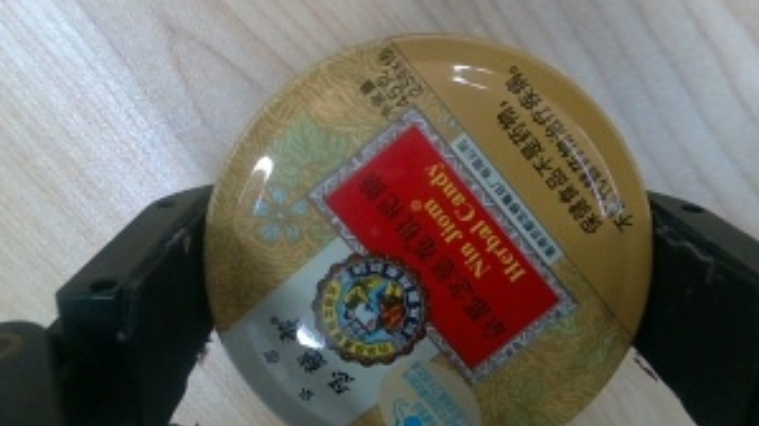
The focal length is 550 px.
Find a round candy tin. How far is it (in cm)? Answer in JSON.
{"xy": [427, 219], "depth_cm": 8.0}
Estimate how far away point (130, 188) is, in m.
0.12
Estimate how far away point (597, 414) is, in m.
0.14
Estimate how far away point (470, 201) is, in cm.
8.0
